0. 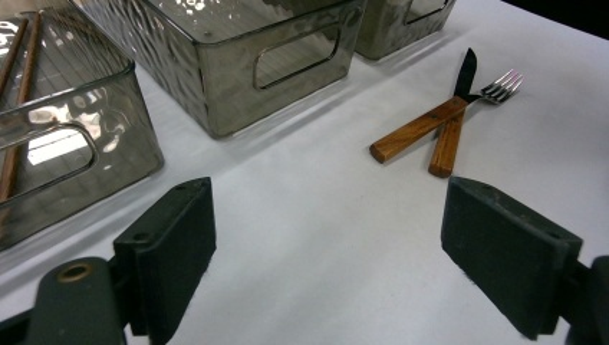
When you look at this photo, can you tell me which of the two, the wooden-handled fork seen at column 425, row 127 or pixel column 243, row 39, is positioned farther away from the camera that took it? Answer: The wooden-handled fork seen at column 425, row 127
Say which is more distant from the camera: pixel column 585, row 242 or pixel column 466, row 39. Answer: Pixel column 466, row 39
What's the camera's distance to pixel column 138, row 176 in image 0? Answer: 19.7 cm
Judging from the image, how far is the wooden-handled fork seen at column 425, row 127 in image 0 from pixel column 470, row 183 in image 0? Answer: 16.6 cm
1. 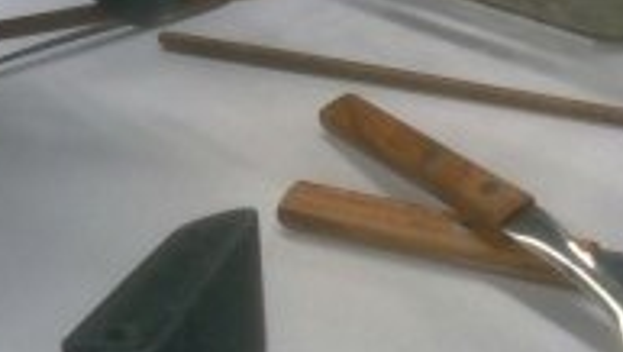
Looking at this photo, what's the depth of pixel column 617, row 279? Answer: 16.6 cm
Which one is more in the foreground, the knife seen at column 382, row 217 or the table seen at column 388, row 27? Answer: The knife
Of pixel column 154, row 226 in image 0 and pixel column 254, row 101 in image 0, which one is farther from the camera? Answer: Pixel column 254, row 101 in image 0
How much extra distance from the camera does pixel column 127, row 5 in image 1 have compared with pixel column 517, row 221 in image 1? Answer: 6.4 cm
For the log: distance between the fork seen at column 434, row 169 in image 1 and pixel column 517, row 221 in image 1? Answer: 3.2 cm
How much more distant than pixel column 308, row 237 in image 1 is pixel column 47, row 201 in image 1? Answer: 5.4 cm
